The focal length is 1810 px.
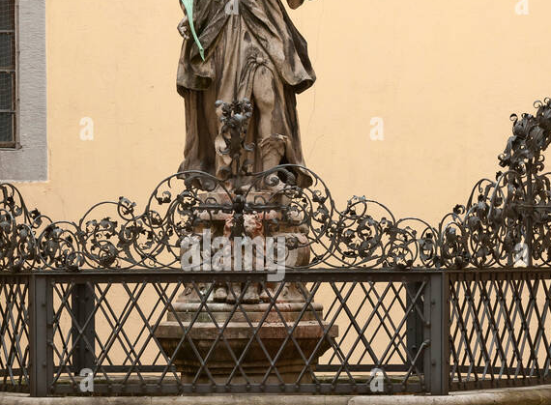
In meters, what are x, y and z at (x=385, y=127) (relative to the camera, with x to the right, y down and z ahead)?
(0.70, -0.48, 11.66)

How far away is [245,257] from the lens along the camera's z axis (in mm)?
7334

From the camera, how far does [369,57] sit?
1169 cm

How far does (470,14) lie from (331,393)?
538cm

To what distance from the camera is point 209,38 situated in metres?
7.87

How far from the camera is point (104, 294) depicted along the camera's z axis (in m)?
7.02

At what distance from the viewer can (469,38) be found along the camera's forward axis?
11.7m

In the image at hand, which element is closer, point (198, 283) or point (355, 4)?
point (198, 283)

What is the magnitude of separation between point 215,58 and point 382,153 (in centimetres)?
390

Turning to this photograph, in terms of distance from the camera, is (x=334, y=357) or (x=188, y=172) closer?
(x=188, y=172)

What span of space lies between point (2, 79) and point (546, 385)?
5492 mm

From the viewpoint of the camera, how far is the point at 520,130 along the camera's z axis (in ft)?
25.2

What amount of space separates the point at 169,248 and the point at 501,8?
4.96 metres

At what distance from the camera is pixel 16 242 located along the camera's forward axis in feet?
24.2

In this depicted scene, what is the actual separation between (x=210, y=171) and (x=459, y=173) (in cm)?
398

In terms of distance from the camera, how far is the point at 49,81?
458 inches

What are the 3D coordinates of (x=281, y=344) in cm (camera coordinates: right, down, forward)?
(3, 58, 743)

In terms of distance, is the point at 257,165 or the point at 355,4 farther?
the point at 355,4

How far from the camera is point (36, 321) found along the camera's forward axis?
6.94 metres

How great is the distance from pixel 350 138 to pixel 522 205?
4046 mm

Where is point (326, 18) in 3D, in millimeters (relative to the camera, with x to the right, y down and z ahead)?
(324, -1174, 11693)
